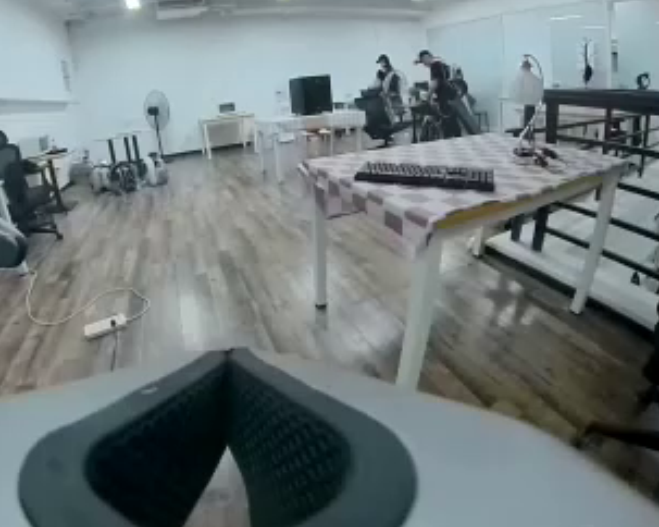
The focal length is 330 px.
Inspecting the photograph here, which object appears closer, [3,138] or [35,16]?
[3,138]

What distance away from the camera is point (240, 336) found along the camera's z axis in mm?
1604

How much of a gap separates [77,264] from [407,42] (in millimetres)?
8042

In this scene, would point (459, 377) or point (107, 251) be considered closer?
point (459, 377)

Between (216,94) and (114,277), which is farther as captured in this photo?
(216,94)

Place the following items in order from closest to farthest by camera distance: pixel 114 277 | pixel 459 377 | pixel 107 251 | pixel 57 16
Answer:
pixel 459 377, pixel 114 277, pixel 107 251, pixel 57 16

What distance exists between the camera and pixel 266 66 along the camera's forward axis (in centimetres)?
585.5

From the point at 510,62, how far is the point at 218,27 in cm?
573.8

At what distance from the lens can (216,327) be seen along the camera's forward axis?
164.6 centimetres

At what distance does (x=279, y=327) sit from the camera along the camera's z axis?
1685 mm

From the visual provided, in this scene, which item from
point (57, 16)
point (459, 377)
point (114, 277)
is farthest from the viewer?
point (57, 16)

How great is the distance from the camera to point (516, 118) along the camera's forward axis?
5.451 metres

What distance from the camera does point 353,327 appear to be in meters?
1.694

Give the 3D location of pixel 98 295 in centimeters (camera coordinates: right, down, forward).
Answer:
(-145.4, 26.7, 180.0)

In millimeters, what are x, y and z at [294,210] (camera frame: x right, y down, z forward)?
(-325, -510, 3159)

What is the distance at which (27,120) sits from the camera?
2892mm

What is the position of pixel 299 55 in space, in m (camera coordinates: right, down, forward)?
(-0.440, -4.309, 6.026)

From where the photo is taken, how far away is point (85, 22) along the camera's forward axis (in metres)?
3.999

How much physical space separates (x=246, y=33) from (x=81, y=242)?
544.2cm

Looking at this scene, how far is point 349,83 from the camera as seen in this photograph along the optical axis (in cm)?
662.8

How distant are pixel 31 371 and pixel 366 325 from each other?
1.673 m

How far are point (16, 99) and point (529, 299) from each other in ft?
17.868

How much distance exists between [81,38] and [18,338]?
6247 mm
